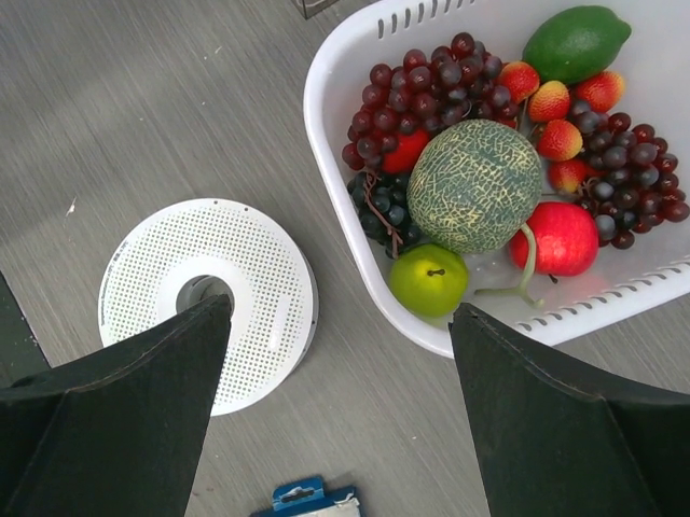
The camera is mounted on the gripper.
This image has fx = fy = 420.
Q: Scanning the photo from the right edge inward, does the red apple show up later than the white perforated reel?
A: No
Q: Someone facing the camera is told to glance toward the netted melon. With 12 o'clock straight ahead, should they glance nearer 9 o'clock or 3 o'clock?
A: 9 o'clock
Q: Scanning the photo bottom row first and moving up, which gets encountered later, the netted melon or the lime?
A: The lime
Q: From the camera's perspective, if the gripper moves sideways to knock the lime aside, is the gripper side farthest from the lime its left or right?
A: Left
Q: In pixel coordinates where y counts downward from the top row, which of the netted melon or the white perforated reel has the smaller y value?
A: The netted melon
Q: If the photo is revealed on screen with an upward wipe, which of the white perforated reel or the lime shows up first?
A: The white perforated reel
